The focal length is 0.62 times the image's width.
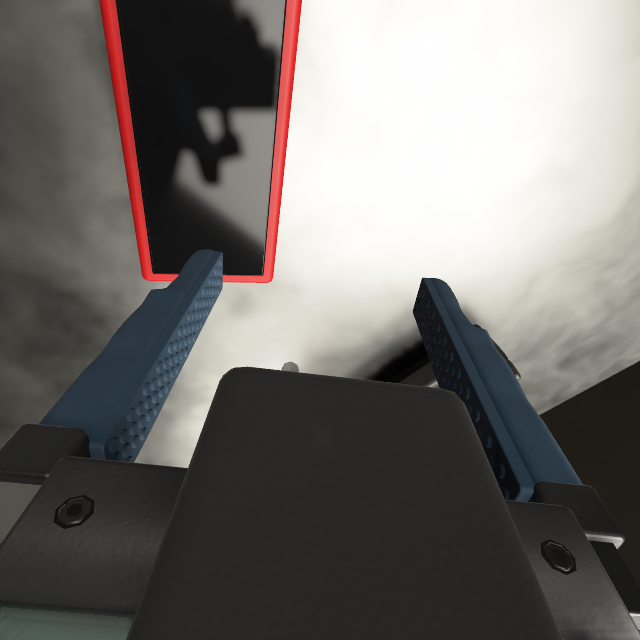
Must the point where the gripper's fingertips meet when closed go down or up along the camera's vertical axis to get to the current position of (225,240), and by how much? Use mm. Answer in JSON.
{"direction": "up", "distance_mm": 26}

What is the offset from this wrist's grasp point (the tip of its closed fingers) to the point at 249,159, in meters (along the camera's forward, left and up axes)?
(0.018, 0.033, 0.058)

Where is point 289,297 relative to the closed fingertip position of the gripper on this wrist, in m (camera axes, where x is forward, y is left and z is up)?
(0.092, 0.020, -0.001)

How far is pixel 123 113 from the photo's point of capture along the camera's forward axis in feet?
0.547

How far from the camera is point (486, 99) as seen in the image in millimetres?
198

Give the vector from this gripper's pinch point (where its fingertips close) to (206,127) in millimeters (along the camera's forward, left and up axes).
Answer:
(6, 49, 67)

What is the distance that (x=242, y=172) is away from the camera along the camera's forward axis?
0.622 ft

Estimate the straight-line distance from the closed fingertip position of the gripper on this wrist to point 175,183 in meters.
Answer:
0.085

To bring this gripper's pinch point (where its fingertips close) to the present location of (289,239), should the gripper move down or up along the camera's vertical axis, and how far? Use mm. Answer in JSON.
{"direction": "up", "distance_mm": 30}

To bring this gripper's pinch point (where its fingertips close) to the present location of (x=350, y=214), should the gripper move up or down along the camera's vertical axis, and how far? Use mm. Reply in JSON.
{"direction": "up", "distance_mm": 44}

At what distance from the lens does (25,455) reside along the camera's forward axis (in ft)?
0.225

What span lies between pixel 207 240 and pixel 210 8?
3.84 inches

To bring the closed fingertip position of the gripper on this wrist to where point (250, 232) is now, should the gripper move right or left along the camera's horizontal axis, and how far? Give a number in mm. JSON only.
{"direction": "left", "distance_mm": 37}

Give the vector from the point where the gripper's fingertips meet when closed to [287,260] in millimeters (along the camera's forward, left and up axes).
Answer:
(72, 20, 20)

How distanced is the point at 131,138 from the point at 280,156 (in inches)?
2.55

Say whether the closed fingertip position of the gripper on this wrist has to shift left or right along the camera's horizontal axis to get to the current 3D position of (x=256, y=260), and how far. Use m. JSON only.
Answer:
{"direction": "left", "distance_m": 0.036}

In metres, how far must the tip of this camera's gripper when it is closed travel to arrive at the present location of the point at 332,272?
0.086

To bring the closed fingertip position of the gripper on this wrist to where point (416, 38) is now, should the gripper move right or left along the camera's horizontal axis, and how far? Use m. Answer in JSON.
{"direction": "right", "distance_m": 0.041}

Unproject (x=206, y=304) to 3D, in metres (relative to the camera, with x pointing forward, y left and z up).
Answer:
(0.144, 0.040, 0.006)
